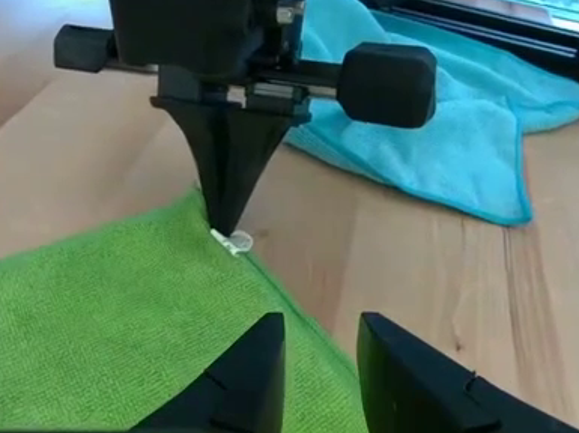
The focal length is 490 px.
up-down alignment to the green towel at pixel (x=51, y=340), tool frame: down 5.5cm
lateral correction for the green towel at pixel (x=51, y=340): left
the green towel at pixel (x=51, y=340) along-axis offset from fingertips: 9.7cm
